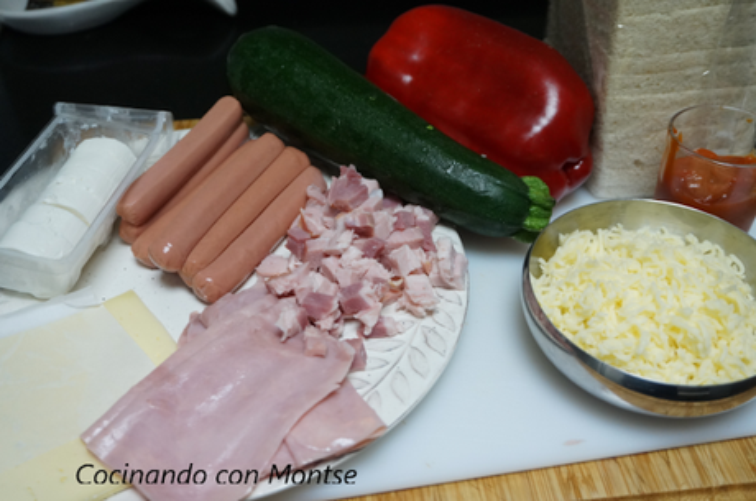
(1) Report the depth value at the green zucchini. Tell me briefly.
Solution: Maybe 575 mm.
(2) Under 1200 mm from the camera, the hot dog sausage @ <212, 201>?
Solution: Yes
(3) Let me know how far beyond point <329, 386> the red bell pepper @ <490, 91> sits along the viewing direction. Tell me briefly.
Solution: About 129 mm further away.
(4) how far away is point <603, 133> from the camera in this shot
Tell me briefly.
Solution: Roughly 589 mm from the viewpoint.
